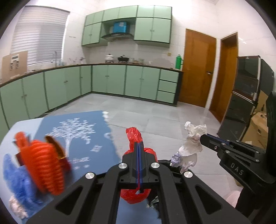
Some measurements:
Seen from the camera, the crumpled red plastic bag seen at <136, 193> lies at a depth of 10.1 centimeters.
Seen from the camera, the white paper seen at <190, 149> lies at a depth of 16.8 centimeters.
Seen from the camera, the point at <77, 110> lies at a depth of 159.8 centimeters.
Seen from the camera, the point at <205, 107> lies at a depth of 244.1 centimeters.
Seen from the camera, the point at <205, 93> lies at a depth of 228.5 centimeters.
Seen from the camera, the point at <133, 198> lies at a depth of 10.2 centimeters.
